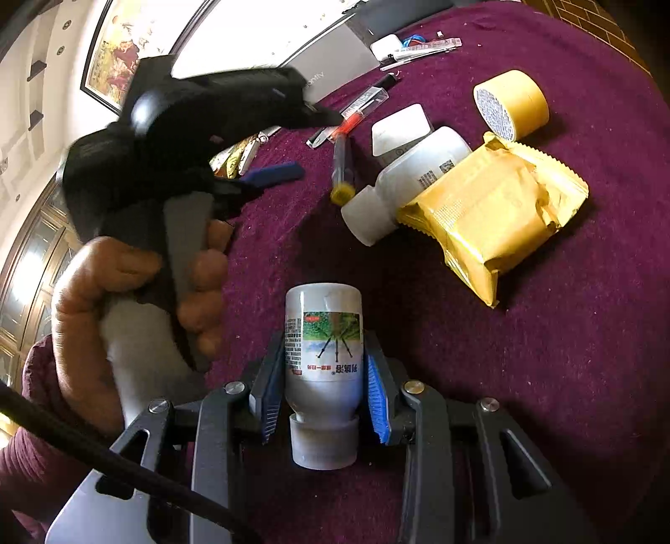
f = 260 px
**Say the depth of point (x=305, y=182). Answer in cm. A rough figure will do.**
I'd say 25 centimeters.

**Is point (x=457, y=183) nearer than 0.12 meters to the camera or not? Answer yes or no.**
Yes

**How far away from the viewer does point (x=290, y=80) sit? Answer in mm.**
Roughly 94 millimeters from the viewpoint.

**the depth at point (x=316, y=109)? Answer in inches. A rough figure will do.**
5 inches from the camera.

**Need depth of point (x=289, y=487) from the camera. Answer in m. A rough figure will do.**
It's 0.11 meters away.

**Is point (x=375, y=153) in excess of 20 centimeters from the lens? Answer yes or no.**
No

